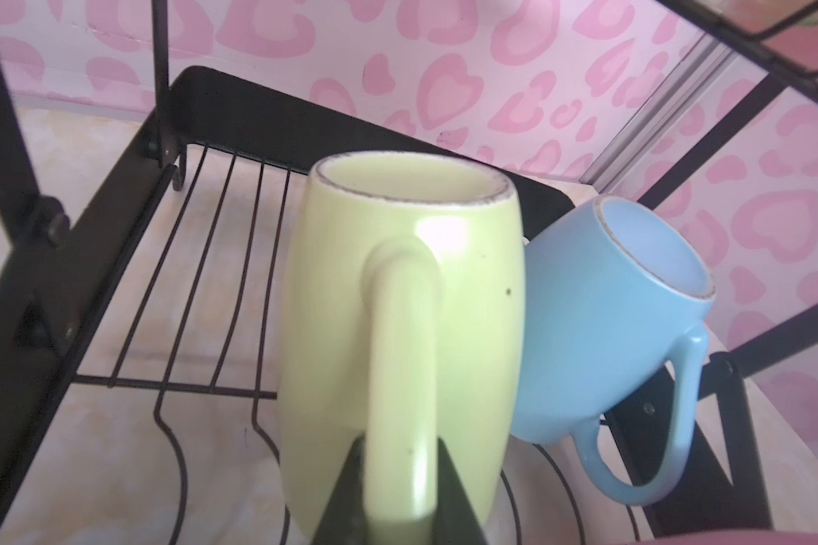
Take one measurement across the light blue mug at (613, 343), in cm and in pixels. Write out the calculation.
Physical span ≈ 13.0 cm
Edges: (602, 492), (625, 199)
Apparent span = √((625 - 602)² + (492 - 199)²) = 294 px
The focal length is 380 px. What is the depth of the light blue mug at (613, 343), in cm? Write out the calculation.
Depth = focal length × physical span / apparent span = 380 × 13.0 / 294 = 16.8 cm
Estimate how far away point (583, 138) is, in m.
0.51
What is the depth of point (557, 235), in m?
0.17
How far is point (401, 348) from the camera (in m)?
0.07
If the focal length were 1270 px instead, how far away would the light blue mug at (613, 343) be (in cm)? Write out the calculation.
Depth = focal length × physical span / apparent span = 1270 × 13.0 / 294 = 56.2 cm
